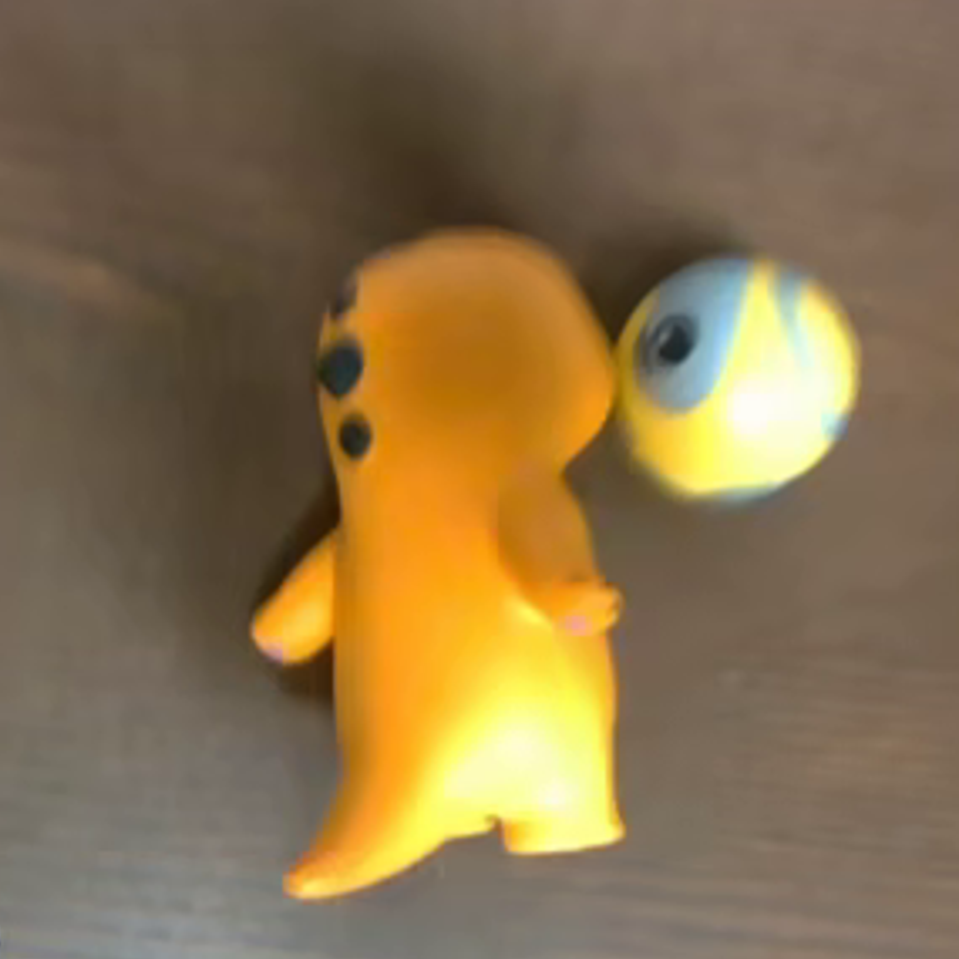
Width of the ball please. Roughly is fine.
Answer: approximately 55 millimetres
distance camera the ball
Roughly is fine.
Answer: approximately 242 millimetres
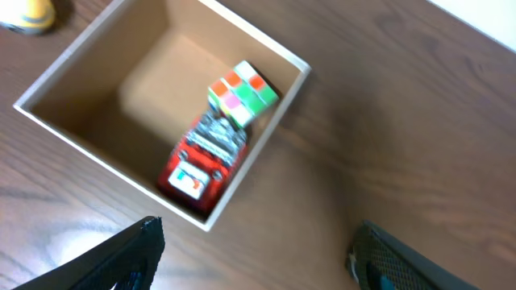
Width of the toy seen at x=240, y=93 please. Roughly is fine.
Answer: approximately 60 millimetres
distance camera the toy seen at x=240, y=93
Roughly is fine.
Answer: approximately 289 millimetres
